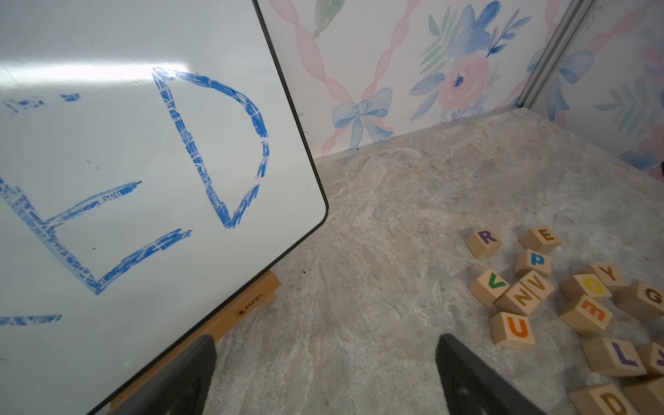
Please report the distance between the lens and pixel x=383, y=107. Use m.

The depth is 0.53 m.

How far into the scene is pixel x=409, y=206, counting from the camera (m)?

Its depth is about 0.43 m.

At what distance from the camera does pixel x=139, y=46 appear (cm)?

18 cm, roughly.

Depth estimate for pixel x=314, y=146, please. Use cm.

Approximately 53 cm.

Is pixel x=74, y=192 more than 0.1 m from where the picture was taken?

yes

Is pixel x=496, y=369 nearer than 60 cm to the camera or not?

yes

